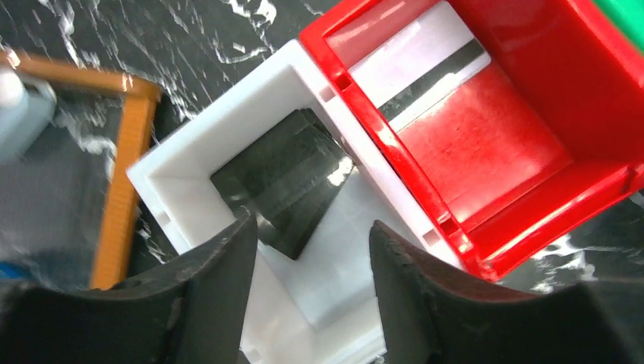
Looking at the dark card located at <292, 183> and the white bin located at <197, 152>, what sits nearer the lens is the white bin.
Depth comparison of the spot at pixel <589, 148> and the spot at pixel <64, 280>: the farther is the spot at pixel <64, 280>.
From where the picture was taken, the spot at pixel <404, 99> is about 22.9 cm away.
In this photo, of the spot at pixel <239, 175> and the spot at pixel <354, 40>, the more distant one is the spot at pixel <239, 175>.
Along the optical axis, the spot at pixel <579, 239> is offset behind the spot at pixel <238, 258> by 10.8 cm.
